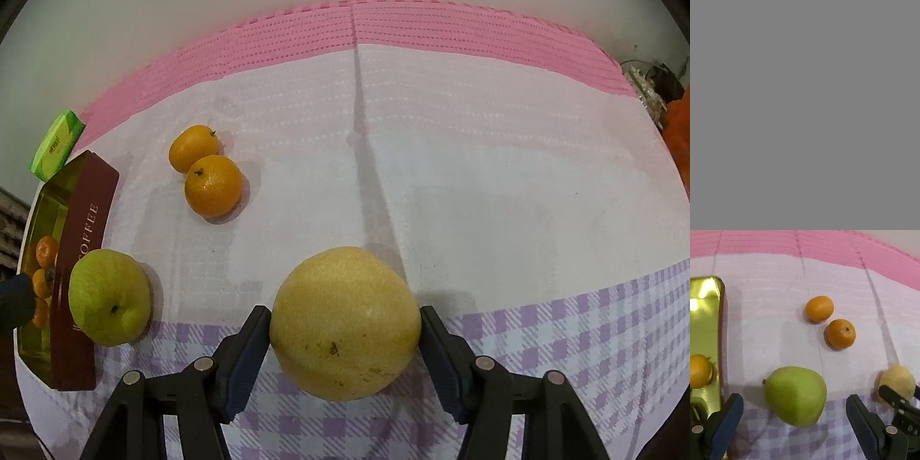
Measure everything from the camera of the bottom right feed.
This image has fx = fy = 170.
Query: How wide should I open the fingers to get around the green pear located at (796, 395)? Tell me briefly.
Result: About 6.6 cm.
Query: Quick one: depth of the green pear located at (796, 395)? Tell me briefly.
Result: The camera is 15.4 cm from the green pear located at (796, 395).
